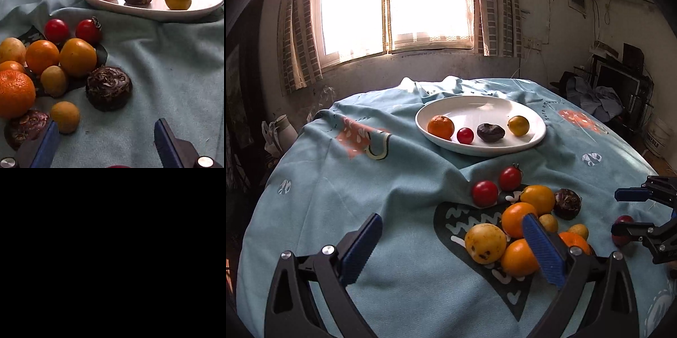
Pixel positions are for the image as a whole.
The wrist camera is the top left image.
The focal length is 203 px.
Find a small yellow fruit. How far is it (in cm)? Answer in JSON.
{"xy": [65, 116], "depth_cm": 15.6}
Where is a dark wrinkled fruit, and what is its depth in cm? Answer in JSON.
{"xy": [23, 125], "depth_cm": 14.7}
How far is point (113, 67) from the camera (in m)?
0.19
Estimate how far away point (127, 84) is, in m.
0.18
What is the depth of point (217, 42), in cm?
21.7
